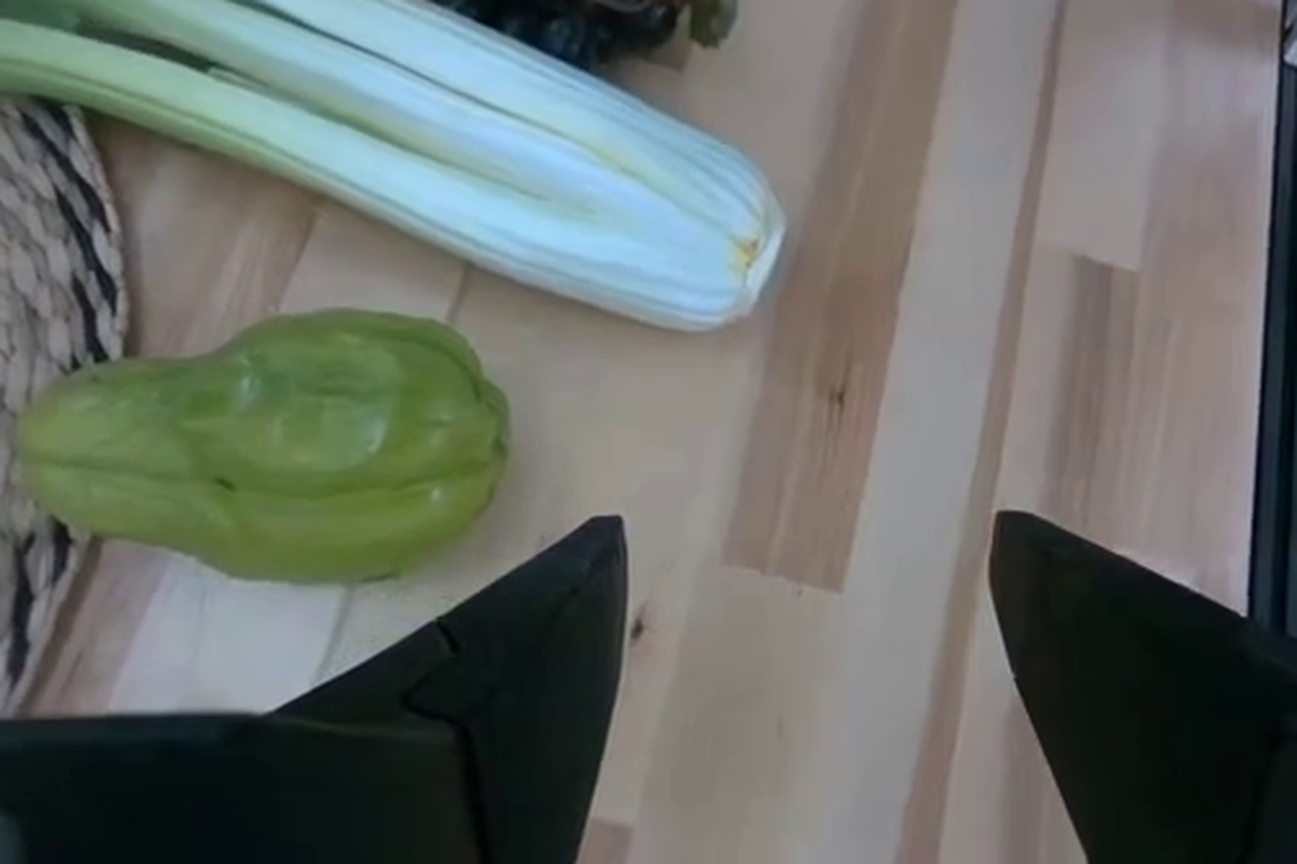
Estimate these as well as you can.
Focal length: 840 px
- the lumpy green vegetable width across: 5.6 cm
